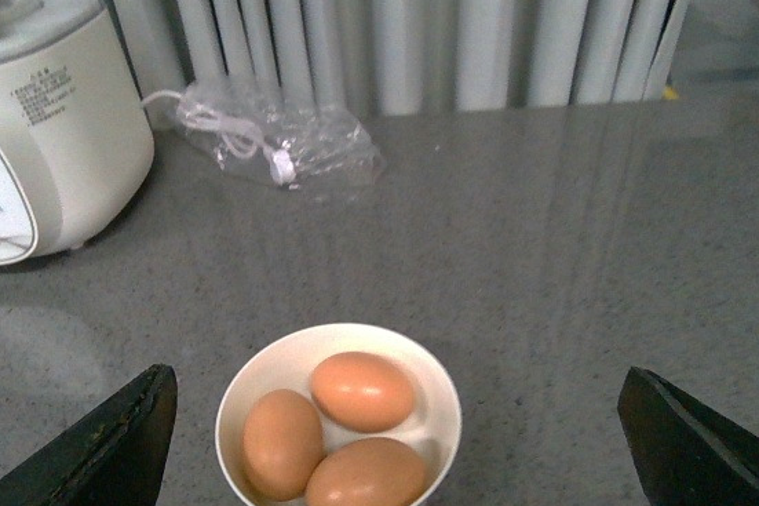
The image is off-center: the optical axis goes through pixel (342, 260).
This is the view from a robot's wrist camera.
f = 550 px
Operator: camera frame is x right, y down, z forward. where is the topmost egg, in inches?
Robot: (0.4, 2.6, 11.0)
